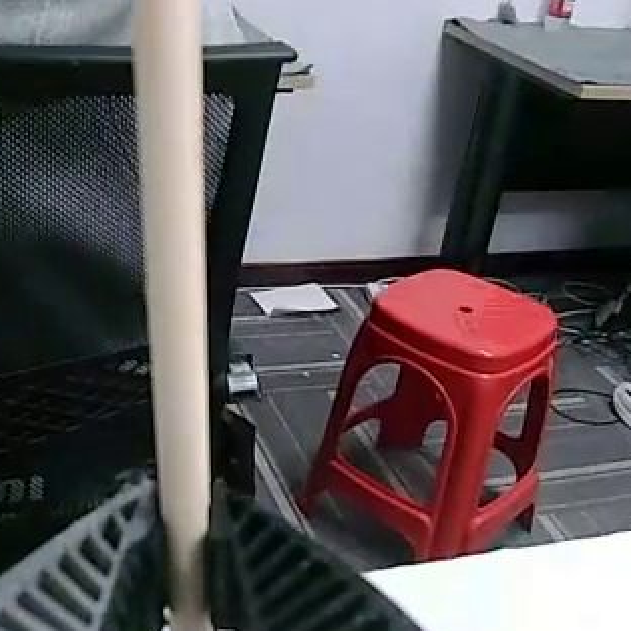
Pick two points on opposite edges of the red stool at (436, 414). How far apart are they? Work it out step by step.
True size ~ 38.1 cm
Opposite edges: (337, 380), (539, 449)
Size in pixels = sqrt((539 - 337)**2 + (449 - 380)**2) = 213 px
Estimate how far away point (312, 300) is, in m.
2.370
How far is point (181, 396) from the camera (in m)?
0.116
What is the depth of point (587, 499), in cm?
179.2
